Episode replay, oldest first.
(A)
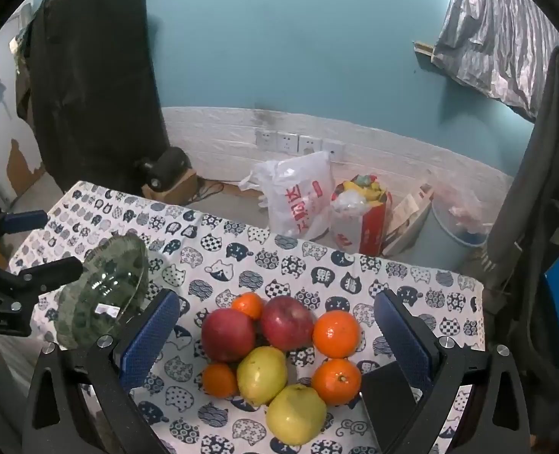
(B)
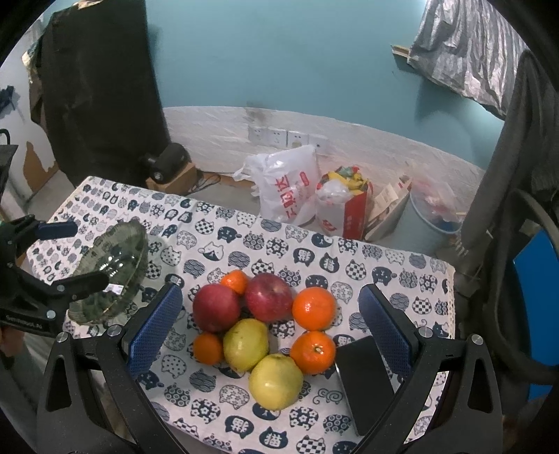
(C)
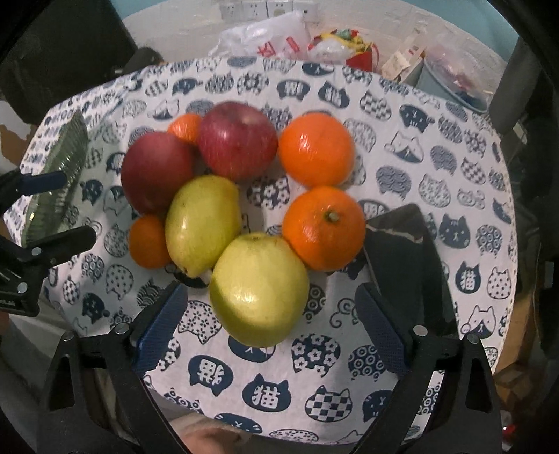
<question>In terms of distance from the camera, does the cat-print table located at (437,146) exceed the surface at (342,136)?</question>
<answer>Yes</answer>
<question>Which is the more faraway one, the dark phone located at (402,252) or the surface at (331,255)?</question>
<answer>dark phone located at (402,252)</answer>
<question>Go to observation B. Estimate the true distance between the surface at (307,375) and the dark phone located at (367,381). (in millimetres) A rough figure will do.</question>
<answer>91</answer>
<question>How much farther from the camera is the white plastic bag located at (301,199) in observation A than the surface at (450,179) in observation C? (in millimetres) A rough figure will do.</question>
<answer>612</answer>
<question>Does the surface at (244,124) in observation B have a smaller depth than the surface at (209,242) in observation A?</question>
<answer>No</answer>
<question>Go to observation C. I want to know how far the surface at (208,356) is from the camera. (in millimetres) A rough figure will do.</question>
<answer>151</answer>
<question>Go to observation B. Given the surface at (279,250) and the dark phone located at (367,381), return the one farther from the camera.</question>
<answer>surface at (279,250)</answer>
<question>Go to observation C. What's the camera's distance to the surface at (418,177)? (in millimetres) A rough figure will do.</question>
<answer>185</answer>
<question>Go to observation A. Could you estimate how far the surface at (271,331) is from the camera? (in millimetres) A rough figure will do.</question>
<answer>268</answer>
